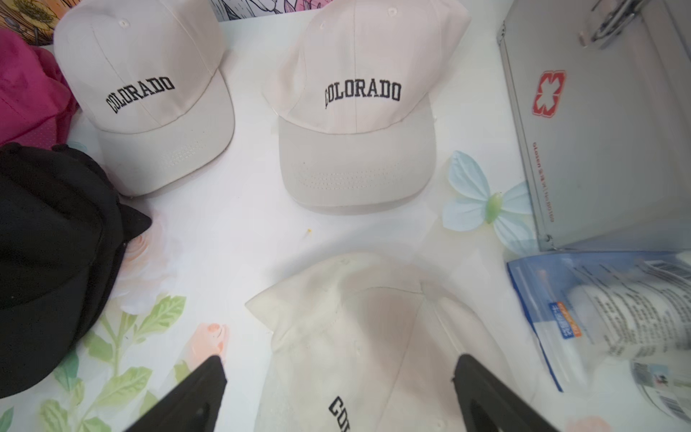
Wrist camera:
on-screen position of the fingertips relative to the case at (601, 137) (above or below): below
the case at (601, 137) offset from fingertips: 177 millimeters to the right; 65 millimeters up; 111 millimeters forward
